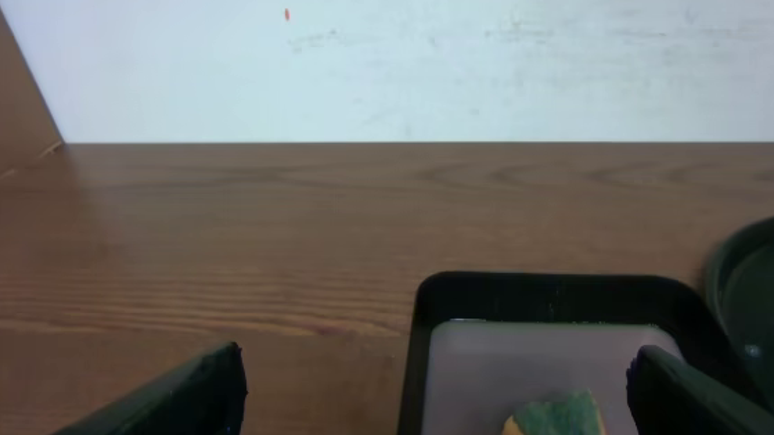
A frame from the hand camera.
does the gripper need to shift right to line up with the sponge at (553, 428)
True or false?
True

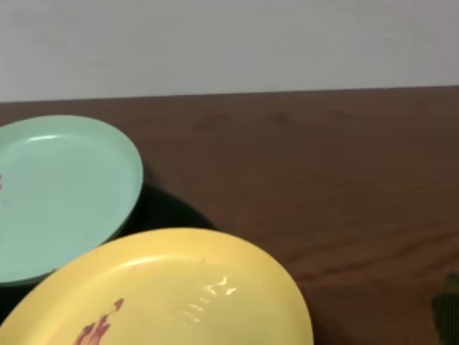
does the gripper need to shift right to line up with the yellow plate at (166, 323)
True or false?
False

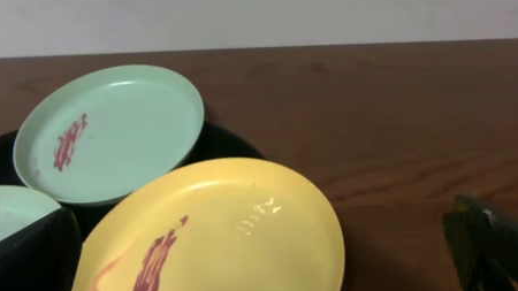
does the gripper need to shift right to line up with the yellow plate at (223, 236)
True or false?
False

